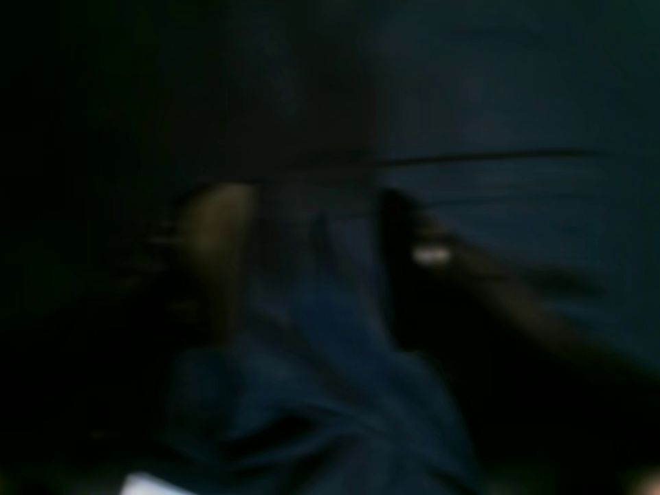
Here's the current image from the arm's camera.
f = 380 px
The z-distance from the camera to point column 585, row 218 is 18.1 cm.
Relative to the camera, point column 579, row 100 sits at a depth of 17.1 cm.
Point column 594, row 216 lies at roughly 18.1 cm from the camera.
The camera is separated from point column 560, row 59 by 16.6 cm.
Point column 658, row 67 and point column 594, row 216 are 6.8 cm apart.
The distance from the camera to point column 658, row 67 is 17.1 cm.
